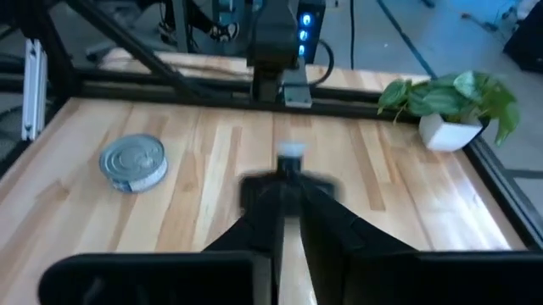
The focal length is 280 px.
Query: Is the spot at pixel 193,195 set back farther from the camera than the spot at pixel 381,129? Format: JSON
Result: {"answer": false}
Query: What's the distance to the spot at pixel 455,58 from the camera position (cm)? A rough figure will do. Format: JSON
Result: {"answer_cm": 267}
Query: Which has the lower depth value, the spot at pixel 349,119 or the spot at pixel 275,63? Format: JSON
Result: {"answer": "spot at pixel 275,63"}
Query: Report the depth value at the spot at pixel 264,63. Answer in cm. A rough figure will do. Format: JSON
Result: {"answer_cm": 44}
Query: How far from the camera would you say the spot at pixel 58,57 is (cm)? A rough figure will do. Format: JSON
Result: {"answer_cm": 44}
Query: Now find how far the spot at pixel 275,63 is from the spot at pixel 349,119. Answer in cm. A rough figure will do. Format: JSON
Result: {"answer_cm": 19}
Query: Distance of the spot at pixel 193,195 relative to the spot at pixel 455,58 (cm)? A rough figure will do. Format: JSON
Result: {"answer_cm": 313}
